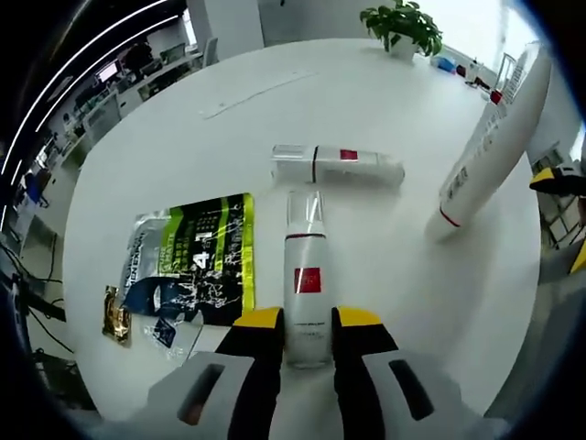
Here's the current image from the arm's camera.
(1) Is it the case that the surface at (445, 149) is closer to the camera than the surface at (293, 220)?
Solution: No.
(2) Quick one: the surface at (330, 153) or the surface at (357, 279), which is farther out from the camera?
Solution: The surface at (330, 153).
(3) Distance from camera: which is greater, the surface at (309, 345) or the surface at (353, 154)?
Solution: The surface at (353, 154).
